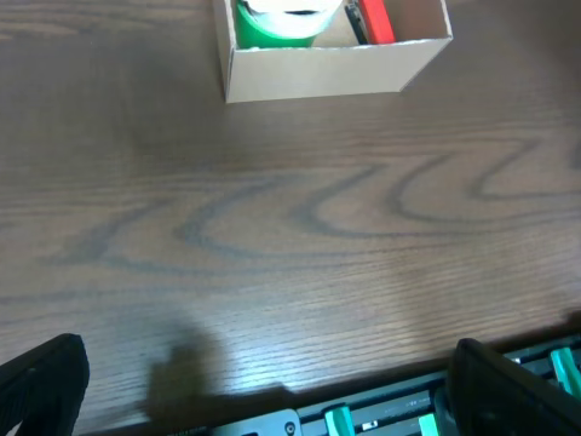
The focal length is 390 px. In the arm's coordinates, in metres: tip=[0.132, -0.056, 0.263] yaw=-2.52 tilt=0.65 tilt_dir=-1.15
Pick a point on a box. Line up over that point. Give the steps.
Box: at (317, 72)
Spot straight below the gripper: (218, 308)
Error right in the picture ≈ 0.079 m
Error up in the picture ≈ 0.210 m
Picture right, in the arm's axes = (cos(yaw), sin(yaw)) = (cos(-2.52), sin(-2.52)) = (-0.813, -0.582)
Picture up, in the arm's axes = (-sin(yaw), cos(yaw)) = (0.582, -0.813)
Move = error right * picture right + error up * picture up = 0.079 * (-0.813, -0.582) + 0.210 * (0.582, -0.813) = (0.058, -0.217) m
Target = tip + move = (0.132, -0.056) + (0.058, -0.217) = (0.190, -0.273) m
Length of the move = sqrt(0.058^2 + (-0.217)^2) = 0.225 m
Lined up before moving (within 0.02 m)? 0.225 >= 0.02, so no
